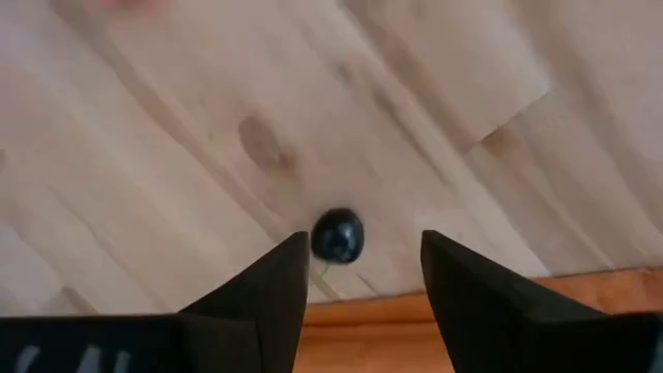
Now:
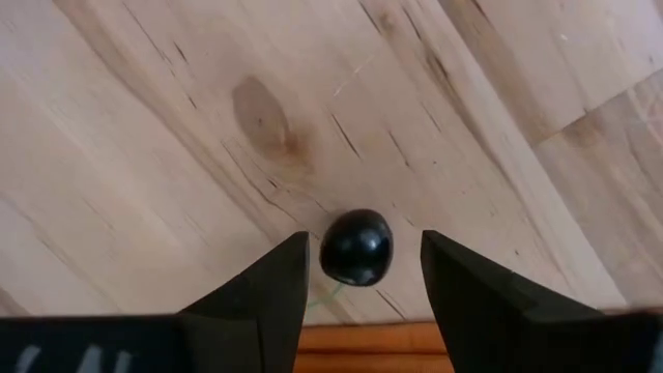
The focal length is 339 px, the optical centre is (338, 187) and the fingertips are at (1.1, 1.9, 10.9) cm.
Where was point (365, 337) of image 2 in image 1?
[350, 310]
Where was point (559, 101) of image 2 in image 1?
[476, 121]
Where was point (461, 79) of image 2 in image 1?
[405, 110]
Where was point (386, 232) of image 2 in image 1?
[358, 224]
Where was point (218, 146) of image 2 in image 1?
[230, 168]
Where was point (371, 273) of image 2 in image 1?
[349, 257]
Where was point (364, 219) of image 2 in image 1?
[340, 215]
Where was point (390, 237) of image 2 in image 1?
[361, 228]
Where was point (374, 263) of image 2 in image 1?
[351, 249]
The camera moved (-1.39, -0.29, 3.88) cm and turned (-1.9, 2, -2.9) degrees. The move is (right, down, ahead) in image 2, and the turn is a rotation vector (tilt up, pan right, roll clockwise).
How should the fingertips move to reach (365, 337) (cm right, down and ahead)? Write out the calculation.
In image 1: (350, 310)
Lens distortion: small
Without the rotation = (350, 310) rotated by (1.9, -2, 2.9) degrees = (332, 298)
Parallax in y = 298 - 337 = -39 px
Pixels from centre = 298 - 187 = 111 px
Depth = (focal length * move down - pixels from centre * move ahead) / parallax = (339 * (-0.29) - 111 * 3.88) / (-39) = (-98.31 - 430.68) / (-39) = -528.99 / (-39) = 13.6 cm
Right of the camera = (x - centre x) * depth / focal length = (365 - 338) * 13.6 / 339 = 1.1 cm
Down from the camera = (y - centre y) * depth / focal length = (337 - 187) * 13.6 / 339 = 6.0 cm
From the fingertips = (right, down, depth) - fingertips = (1.1, 6.0, 13.6) - (1.1, 1.9, 10.9) = (0.0, 4.1, 2.7) cm
Is that point where the fingertips would close? no
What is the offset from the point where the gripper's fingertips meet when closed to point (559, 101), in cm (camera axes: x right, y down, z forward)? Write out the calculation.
In image 1: (476, 121)
Lens distortion: small
Without the rotation = (476, 121) rotated by (1.9, -2, 2.9) degrees = (467, 117)
Parallax in x = 467 - 559 = -92 px
Pixels from centre = 467 - 338 = 129 px
Depth = (focal length * move right - pixels from centre * move ahead) / parallax = (339 * (-1.39) - 129 * 3.88) / (-92) = (-471.21 - 500.52) / (-92) = -971.73 / (-92) = 10.6 cm
Right of the camera = (x - centre x) * depth / focal length = (559 - 338) * 10.6 / 339 = 6.9 cm
Down from the camera = (y - centre y) * depth / focal length = (101 - 187) * 10.6 / 339 = -2.7 cm
From the fingertips = (right, down, depth) - fingertips = (6.9, -2.7, 10.6) - (1.1, 1.9, 10.9) = (5.8, -4.6, -0.3) cm
Is that point where the fingertips would close? no
